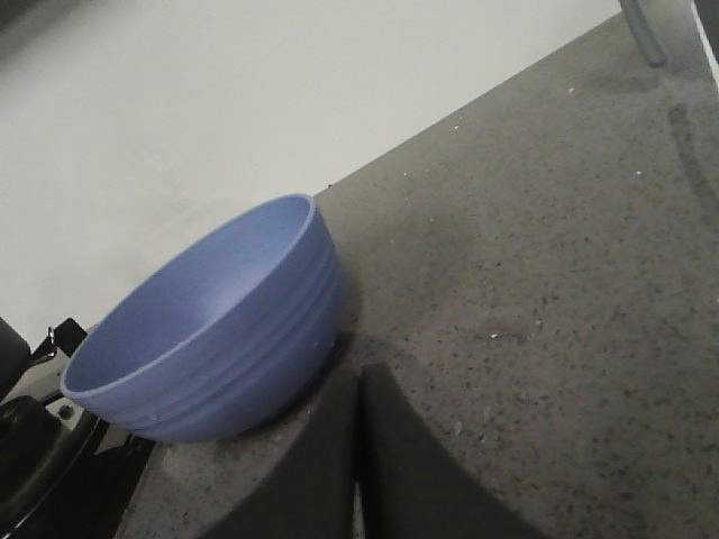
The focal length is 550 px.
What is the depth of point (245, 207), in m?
0.583
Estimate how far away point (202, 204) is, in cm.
57.9
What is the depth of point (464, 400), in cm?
21.0
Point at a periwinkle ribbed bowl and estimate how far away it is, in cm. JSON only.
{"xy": [220, 339], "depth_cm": 21.0}
